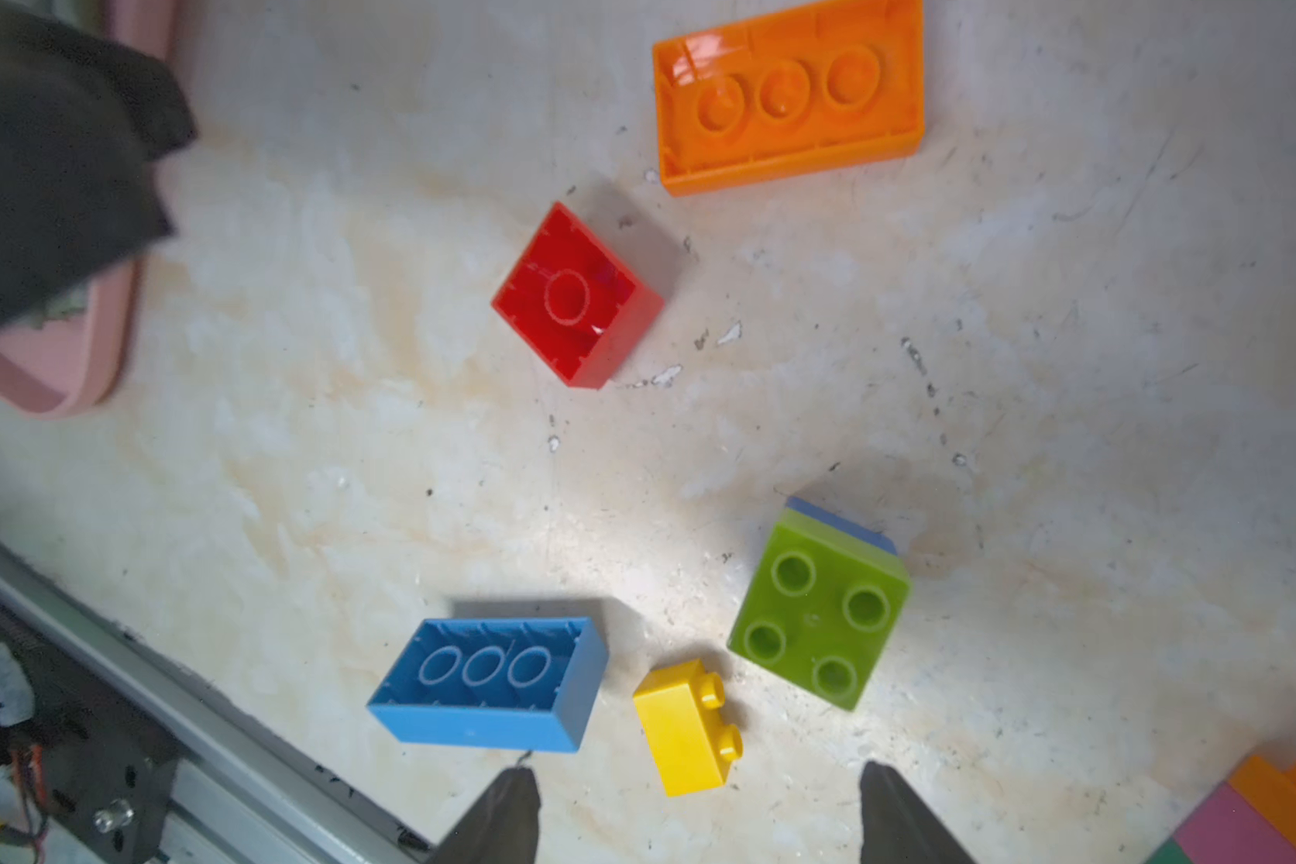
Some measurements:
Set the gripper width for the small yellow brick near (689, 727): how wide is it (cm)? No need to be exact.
about 2 centimetres
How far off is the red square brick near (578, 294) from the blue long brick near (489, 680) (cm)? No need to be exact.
about 11 centimetres
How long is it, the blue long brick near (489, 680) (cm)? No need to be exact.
about 7 centimetres
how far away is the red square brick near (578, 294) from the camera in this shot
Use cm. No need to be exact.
about 14 centimetres
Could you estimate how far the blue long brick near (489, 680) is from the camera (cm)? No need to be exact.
about 15 centimetres
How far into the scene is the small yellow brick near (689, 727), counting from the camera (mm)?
about 151 millimetres
